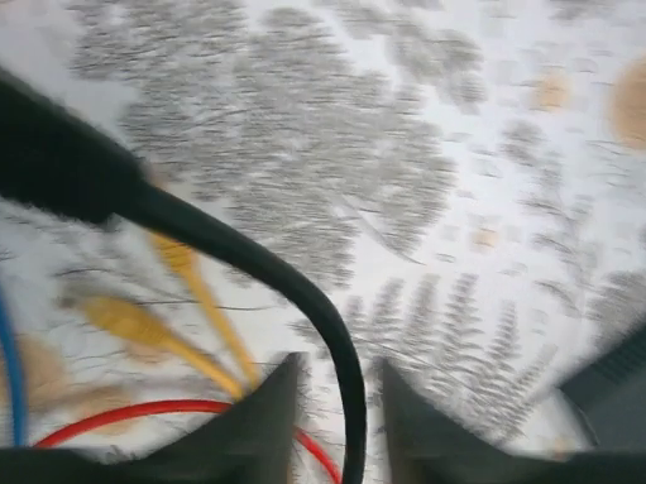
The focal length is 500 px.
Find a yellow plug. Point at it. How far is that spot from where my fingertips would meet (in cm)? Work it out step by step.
Where the fingertips would meet: pixel (338, 368), depth ≈ 14.9 cm
Yellow plug: pixel (177, 255), depth ≈ 20.0 cm
Forward = object depth - fingertip depth = 20.0 - 14.9 = 5.1 cm
Right of the fingertips ≈ -6.5 cm
Down from the fingertips ≈ -3.9 cm
Total distance = √(forward² + right² + down²) = √(5.1² + (-6.5)² + (-3.9)²) = 9.1 cm
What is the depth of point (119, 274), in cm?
20.0
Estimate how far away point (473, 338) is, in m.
0.251
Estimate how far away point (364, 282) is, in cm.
22.4
